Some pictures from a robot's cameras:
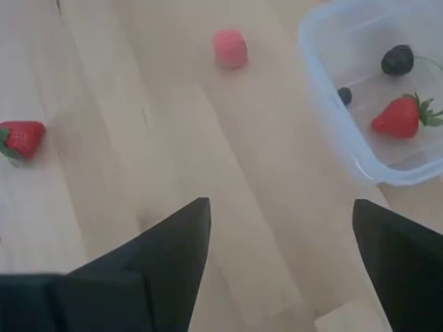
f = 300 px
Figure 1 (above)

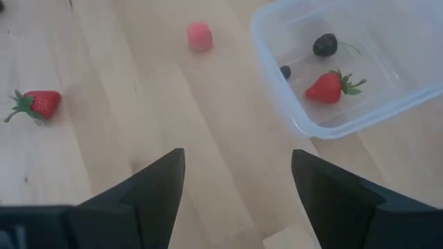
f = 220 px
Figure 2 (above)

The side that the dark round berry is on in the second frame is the right.
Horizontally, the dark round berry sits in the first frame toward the right.
